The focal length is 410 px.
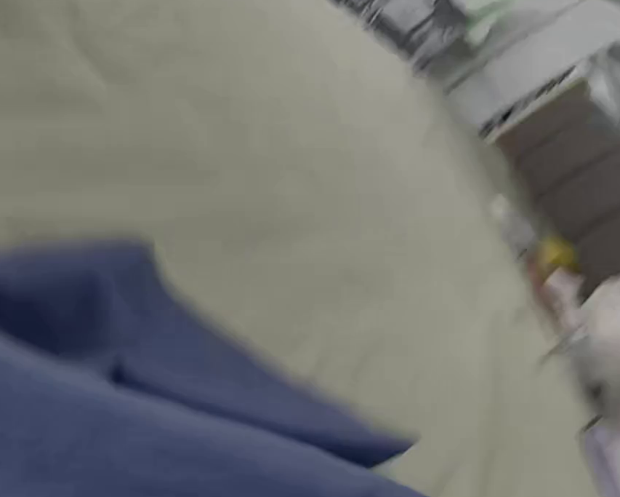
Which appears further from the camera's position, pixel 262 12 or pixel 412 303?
pixel 262 12

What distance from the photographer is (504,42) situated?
310.2 cm

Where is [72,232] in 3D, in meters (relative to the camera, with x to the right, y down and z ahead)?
(-0.087, -0.010, 0.139)

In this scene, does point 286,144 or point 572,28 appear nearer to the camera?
point 286,144

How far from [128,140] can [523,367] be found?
1.185 feet

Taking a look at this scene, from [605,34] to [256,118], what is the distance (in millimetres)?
3029

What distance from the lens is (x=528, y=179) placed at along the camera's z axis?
0.982m

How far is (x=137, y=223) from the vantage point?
0.162 m

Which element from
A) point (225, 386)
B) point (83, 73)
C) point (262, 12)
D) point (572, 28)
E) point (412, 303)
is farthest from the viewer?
point (572, 28)

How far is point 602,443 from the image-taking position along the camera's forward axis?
38.7 centimetres

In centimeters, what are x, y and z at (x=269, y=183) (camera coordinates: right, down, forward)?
(-2.4, -3.8, 23.9)

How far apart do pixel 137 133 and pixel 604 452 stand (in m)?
0.570

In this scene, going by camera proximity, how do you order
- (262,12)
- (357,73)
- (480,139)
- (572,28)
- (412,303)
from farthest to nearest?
(572,28) > (480,139) > (357,73) > (262,12) > (412,303)

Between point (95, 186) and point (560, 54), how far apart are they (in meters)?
3.161

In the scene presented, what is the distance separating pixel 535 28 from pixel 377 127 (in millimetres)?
3464

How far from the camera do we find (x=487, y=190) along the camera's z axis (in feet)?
2.183

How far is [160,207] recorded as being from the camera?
0.175m

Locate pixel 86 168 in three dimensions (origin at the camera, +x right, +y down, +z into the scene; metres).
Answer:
(-0.093, -0.038, 0.160)

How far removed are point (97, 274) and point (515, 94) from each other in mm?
2987

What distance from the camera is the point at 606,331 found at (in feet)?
1.500

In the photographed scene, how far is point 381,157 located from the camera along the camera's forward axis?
1.290 feet

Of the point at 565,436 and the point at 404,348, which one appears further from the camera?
the point at 565,436

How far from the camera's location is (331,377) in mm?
178
